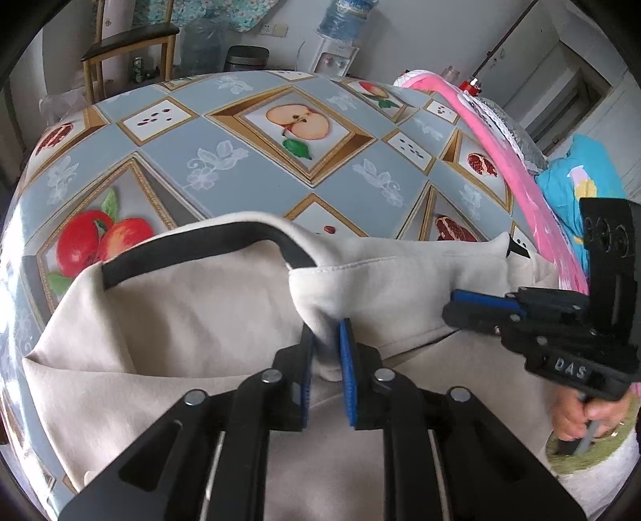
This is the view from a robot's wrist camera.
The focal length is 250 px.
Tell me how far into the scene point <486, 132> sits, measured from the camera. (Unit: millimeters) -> 366 millimeters
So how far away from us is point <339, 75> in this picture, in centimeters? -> 120.7 centimeters
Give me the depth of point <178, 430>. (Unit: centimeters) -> 5.0 centimeters
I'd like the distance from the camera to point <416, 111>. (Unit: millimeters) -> 342 millimeters
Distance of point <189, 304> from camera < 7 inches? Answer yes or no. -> Yes
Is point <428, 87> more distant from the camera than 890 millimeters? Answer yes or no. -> No
